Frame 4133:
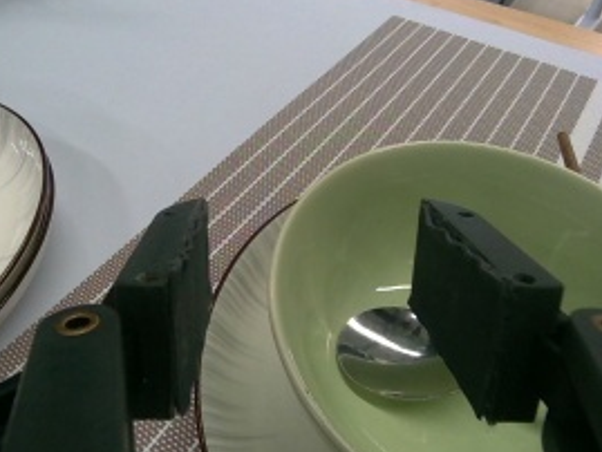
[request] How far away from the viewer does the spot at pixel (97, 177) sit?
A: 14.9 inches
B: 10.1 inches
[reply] B
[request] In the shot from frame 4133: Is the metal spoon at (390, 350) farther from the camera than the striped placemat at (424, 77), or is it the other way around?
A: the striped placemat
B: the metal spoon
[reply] A
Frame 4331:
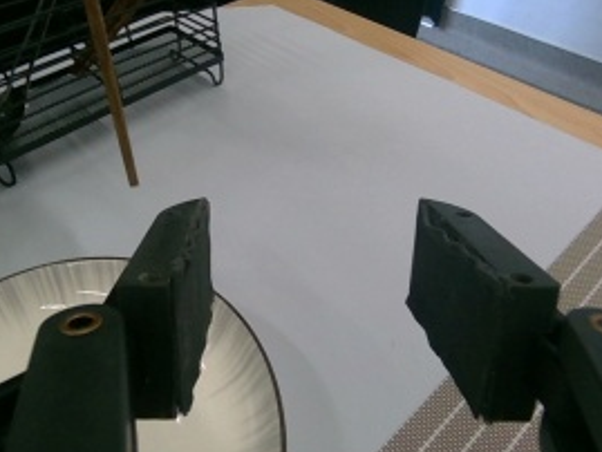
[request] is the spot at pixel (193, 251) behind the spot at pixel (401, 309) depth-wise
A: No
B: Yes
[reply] A
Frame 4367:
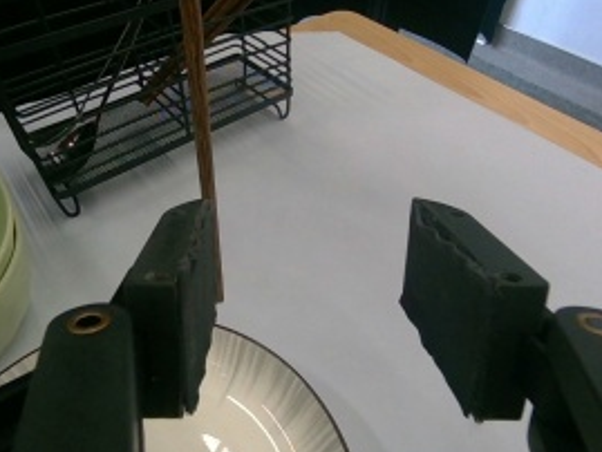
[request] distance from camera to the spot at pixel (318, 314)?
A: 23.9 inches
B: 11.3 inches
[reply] B
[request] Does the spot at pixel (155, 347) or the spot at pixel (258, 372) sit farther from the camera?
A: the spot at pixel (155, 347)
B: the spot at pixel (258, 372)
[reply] B
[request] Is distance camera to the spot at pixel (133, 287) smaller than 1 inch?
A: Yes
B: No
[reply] B
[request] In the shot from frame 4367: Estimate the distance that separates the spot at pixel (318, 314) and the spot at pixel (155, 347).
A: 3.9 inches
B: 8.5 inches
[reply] B
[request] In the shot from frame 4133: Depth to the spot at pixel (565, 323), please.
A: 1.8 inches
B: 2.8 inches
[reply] B
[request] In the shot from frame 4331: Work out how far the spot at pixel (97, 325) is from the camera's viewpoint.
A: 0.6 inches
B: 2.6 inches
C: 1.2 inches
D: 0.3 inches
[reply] B
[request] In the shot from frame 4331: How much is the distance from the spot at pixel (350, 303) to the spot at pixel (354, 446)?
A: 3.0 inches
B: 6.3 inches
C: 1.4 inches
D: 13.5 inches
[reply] A
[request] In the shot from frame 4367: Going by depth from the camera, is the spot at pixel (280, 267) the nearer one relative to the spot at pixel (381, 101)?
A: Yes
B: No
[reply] A
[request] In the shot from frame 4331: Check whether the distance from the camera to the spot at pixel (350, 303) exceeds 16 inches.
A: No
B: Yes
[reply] A
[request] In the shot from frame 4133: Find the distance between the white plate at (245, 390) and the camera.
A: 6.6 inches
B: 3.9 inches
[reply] A
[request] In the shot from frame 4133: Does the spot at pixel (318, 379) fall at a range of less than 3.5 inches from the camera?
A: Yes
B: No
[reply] B
